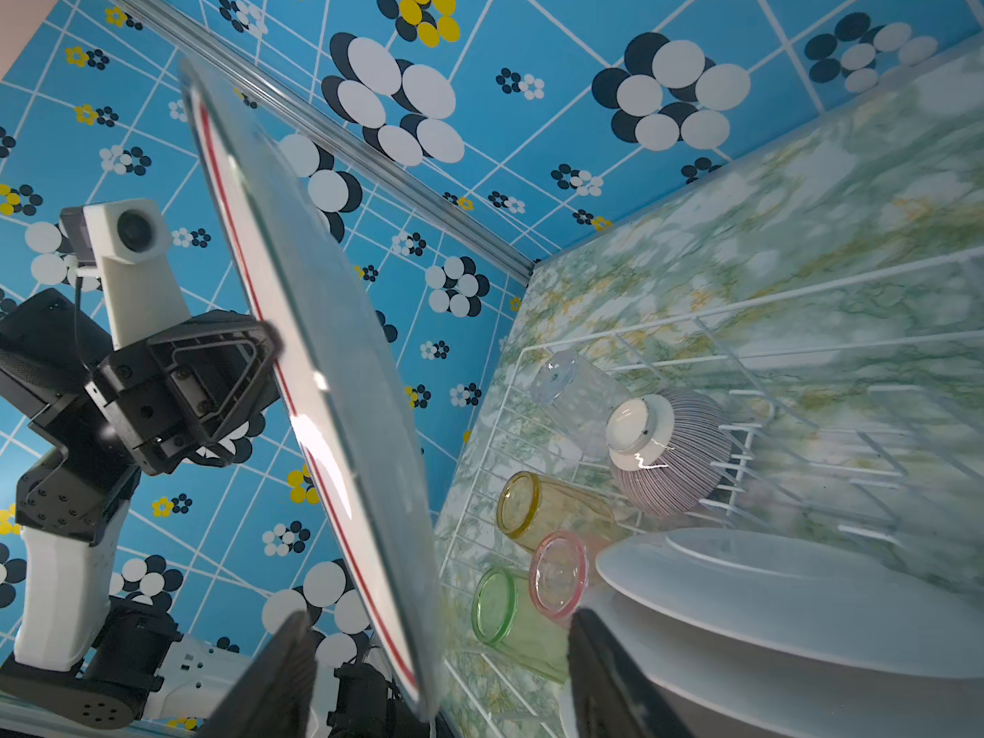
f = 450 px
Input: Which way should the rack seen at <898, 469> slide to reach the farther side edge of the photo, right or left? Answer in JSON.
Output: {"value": "left"}
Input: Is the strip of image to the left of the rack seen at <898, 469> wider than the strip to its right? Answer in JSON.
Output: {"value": "yes"}
